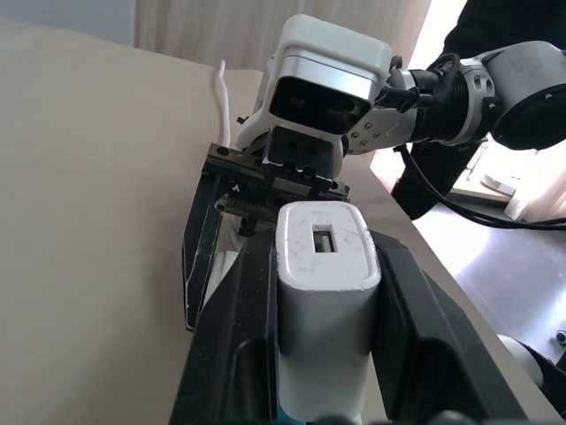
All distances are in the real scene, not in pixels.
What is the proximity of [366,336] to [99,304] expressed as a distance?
0.137 metres

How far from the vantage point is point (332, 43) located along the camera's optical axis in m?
0.124

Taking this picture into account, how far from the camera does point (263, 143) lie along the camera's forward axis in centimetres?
18.7

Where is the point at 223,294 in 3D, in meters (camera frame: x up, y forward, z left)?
(-0.016, 0.068, 0.012)

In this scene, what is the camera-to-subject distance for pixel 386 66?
5.06 inches

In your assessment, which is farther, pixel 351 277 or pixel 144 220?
pixel 144 220

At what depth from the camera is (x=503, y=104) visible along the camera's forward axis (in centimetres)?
25.3

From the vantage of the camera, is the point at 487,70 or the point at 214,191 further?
the point at 487,70

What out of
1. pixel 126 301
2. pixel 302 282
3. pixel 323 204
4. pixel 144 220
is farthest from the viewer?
pixel 144 220

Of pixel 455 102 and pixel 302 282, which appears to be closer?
pixel 302 282

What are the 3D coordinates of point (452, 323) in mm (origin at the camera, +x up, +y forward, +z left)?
(-20, 62, -30)

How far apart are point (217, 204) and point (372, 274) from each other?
0.125 metres

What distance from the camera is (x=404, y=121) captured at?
0.846 ft

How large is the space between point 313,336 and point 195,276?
0.074m

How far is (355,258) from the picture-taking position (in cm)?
7.6

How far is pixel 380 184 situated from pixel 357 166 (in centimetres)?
3.8

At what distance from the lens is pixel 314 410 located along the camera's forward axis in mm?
87

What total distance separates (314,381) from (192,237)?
0.086 meters

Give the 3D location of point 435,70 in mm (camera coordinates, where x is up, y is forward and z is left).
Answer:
(109, 264, -116)

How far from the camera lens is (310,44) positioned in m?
0.122

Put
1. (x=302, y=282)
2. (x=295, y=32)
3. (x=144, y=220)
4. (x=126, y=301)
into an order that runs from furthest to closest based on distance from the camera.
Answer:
1. (x=144, y=220)
2. (x=126, y=301)
3. (x=295, y=32)
4. (x=302, y=282)

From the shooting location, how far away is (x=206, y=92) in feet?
1.552

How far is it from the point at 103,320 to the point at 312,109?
0.131m
